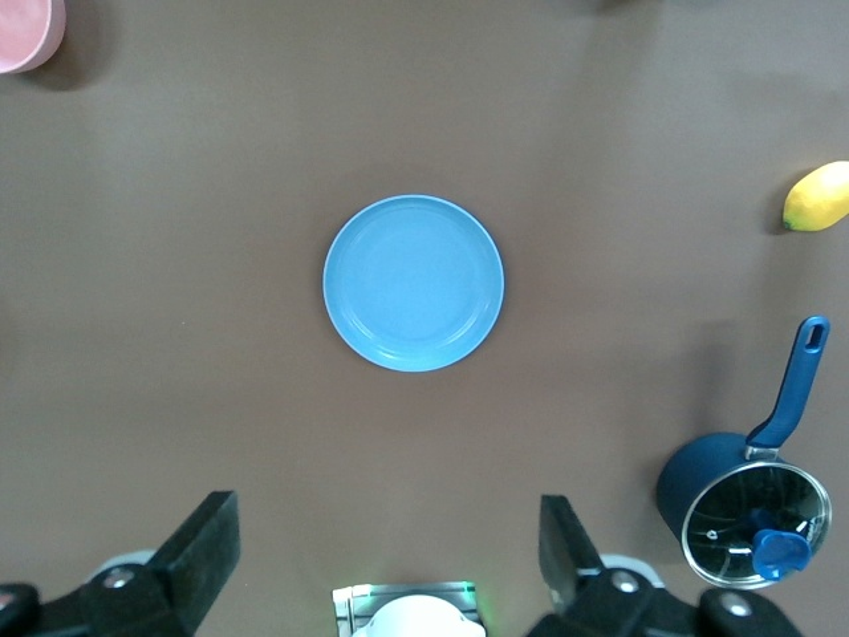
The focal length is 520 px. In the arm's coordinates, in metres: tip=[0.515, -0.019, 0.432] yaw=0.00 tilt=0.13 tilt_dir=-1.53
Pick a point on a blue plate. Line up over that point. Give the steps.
Blue plate: at (414, 272)
Where the gripper would land: (412, 280)
Gap right in the image ≈ 0.003 m
Gap up in the image ≈ 0.009 m
Image right, in the arm's axes = (cos(yaw), sin(yaw)) = (cos(0.00), sin(0.00)) = (1.000, 0.000)
Image up, in the arm's axes = (-sin(yaw), cos(yaw)) = (0.000, 1.000)
Move = gap right * image right + gap up * image up = 0.003 * (1.000, 0.000) + 0.009 * (0.000, 1.000) = (0.003, 0.009) m
New position = tip + move = (0.515, -0.019) + (0.003, 0.009) = (0.518, -0.010) m
Length of the move = sqrt(0.003^2 + 0.009^2) = 0.009 m
Lined up before the move (within 0.02 m)? 0.009 < 0.02, so yes
